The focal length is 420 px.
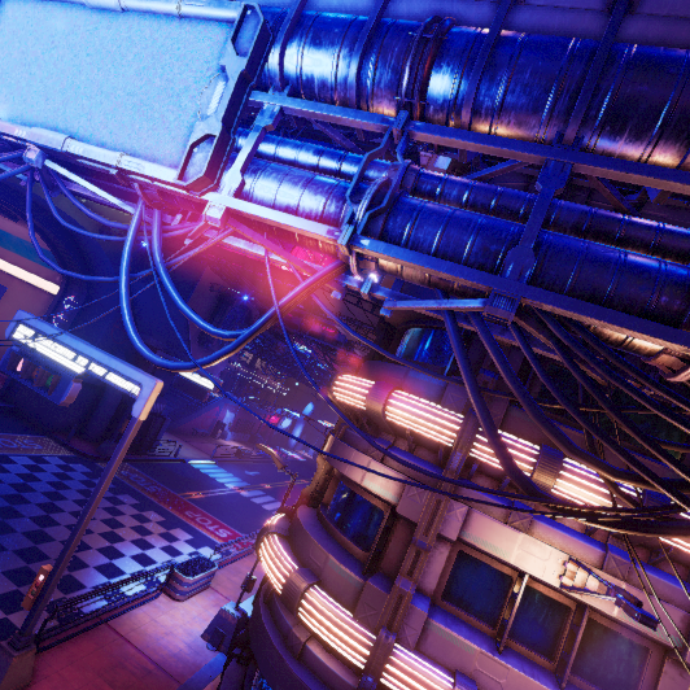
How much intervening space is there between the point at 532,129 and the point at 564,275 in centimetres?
236

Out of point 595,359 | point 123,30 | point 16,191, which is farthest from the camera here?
point 16,191

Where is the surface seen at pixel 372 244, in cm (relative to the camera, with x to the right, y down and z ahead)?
(42, -153, 633)

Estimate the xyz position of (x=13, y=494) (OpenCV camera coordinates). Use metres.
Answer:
(-13.67, 6.17, 16.85)

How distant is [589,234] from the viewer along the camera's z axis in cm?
674

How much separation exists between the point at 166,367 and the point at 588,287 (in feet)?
23.2

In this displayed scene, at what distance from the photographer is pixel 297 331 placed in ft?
137

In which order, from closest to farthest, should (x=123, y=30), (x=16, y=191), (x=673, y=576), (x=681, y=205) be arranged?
1. (x=123, y=30)
2. (x=673, y=576)
3. (x=681, y=205)
4. (x=16, y=191)

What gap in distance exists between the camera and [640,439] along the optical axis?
217 inches

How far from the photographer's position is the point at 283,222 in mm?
6806

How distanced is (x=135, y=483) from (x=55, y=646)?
570 inches

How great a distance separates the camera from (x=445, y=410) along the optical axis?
9.07m

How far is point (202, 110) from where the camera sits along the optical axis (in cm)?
673

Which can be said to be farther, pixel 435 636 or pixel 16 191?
pixel 16 191

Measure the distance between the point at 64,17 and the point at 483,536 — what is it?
525 inches

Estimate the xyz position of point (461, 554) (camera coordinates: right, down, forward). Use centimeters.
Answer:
(258, 466, 929)

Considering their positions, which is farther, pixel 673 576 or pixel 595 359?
pixel 673 576

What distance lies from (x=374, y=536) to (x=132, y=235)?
870cm

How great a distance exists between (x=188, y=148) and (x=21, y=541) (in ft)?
50.2

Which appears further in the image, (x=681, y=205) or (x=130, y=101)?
(x=681, y=205)

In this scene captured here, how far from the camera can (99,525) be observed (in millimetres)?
17567

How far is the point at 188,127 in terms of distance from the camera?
6.81 meters

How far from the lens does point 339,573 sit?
912cm
